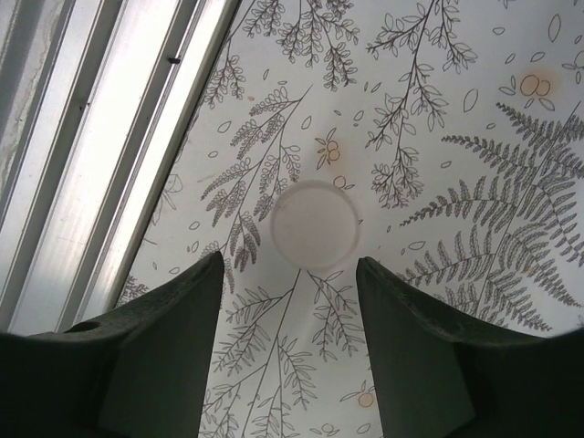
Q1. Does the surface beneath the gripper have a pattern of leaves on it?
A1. Yes, the surface is decorated with a pattern of leaves.

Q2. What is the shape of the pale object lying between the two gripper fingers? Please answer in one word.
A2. Round

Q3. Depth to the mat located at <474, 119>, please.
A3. approx. 16.1 cm

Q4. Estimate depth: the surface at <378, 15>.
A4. approx. 15.2 cm

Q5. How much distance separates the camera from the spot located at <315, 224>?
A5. approx. 17.0 cm

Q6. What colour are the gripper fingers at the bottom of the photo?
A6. The gripper fingers are black.

